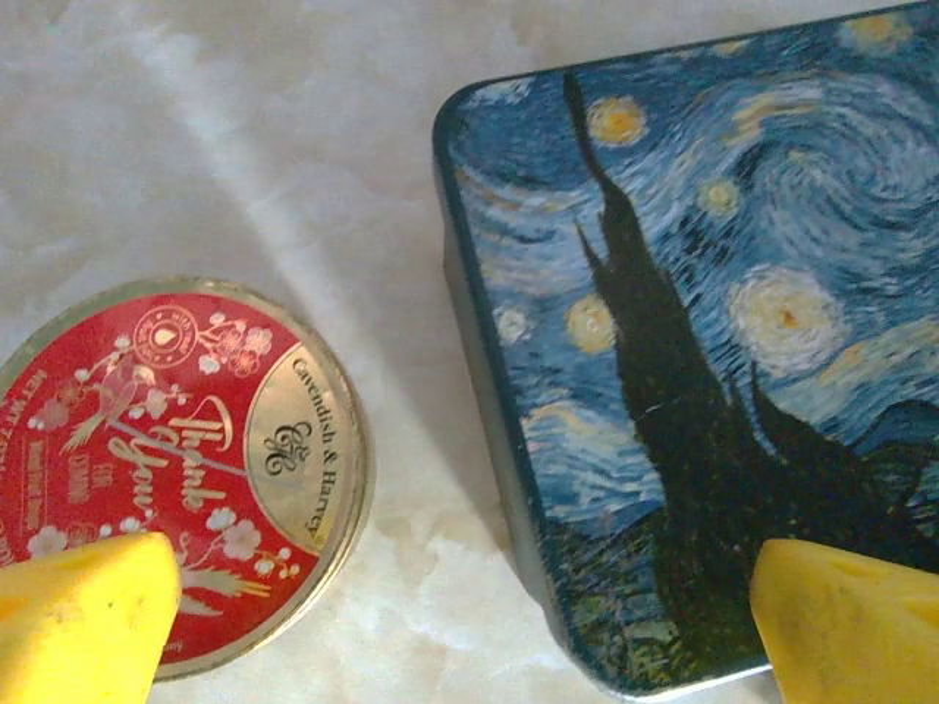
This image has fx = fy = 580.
Q: When the round red-and-gold tin @ column 173, row 407 is moved to the Starry Night tin @ column 693, row 241, does it go right or left in the photo?
A: Right
Q: With this view, which vertical direction should the gripper go to line up with the Starry Night tin @ column 693, row 241?
A: Up
Q: Starting at the round red-and-gold tin @ column 173, row 407 in the picture, would you move down or up to reach the Starry Night tin @ column 693, row 241?
A: Up
Q: Will moving the gripper forward by 1.7 inches overshoot the round red-and-gold tin @ column 173, row 407 at the fingertips?
A: No
